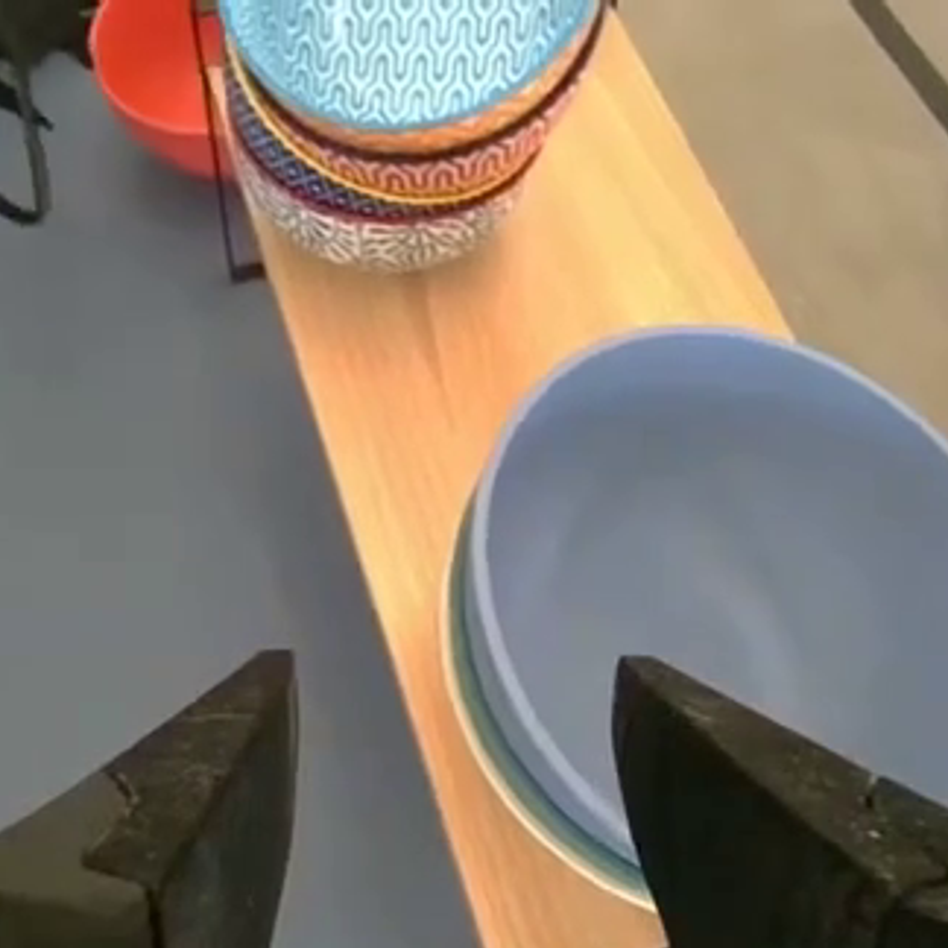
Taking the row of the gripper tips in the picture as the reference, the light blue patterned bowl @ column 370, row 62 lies above it.
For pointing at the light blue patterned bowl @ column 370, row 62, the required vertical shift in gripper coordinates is up.
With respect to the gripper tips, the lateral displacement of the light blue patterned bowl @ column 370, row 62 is 1.1 cm left.
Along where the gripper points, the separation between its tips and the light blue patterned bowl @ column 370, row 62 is 22.1 cm.
